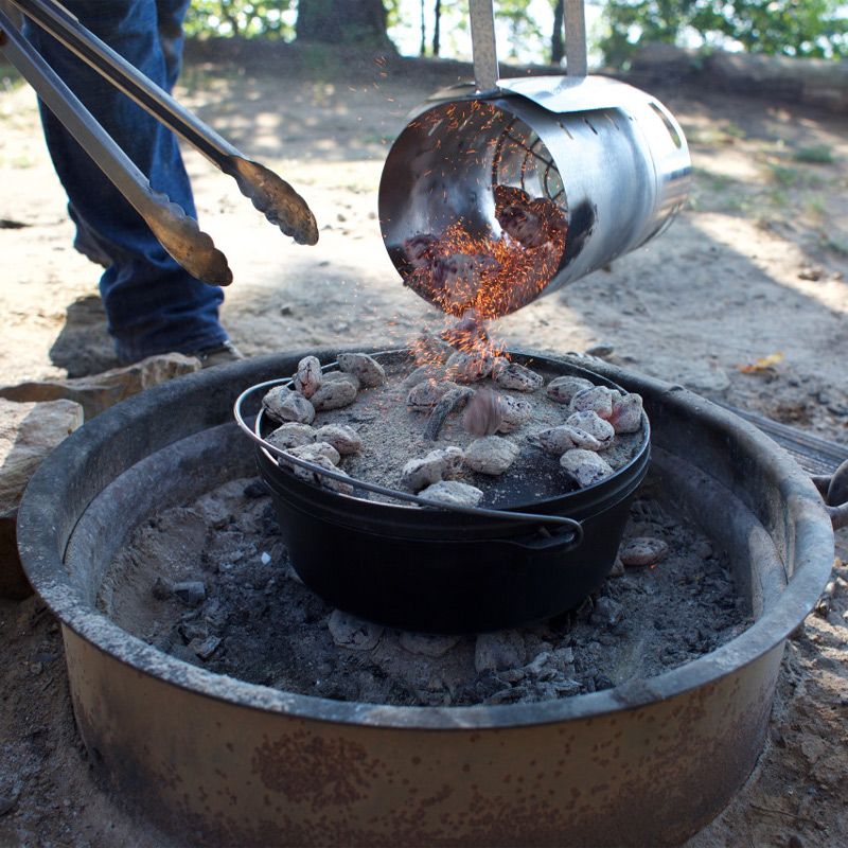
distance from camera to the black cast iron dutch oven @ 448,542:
106.1 cm
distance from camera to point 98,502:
122.1 cm
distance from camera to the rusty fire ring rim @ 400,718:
91.8 cm
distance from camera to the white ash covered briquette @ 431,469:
109.4 cm
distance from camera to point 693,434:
134.1 cm
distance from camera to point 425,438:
116.6 cm
